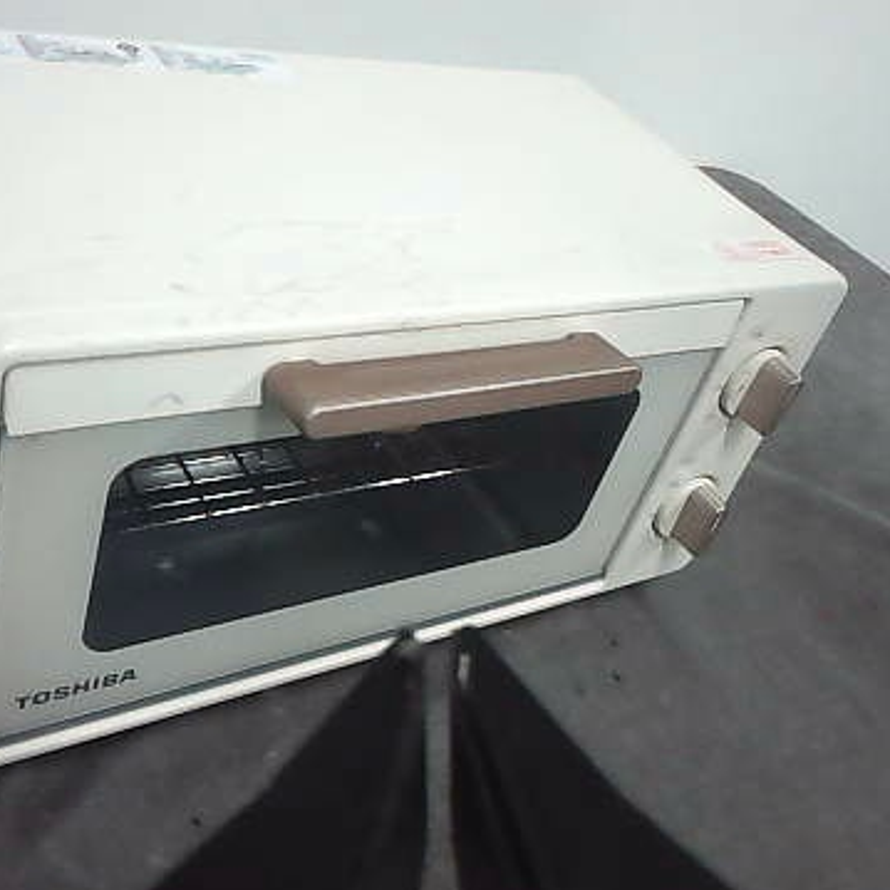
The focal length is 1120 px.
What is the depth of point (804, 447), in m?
0.79
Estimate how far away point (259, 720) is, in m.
0.47
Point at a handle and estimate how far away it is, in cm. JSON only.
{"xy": [417, 390], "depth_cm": 34.1}
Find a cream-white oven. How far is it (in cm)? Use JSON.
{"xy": [249, 365], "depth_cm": 33.0}
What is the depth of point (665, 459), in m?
0.50
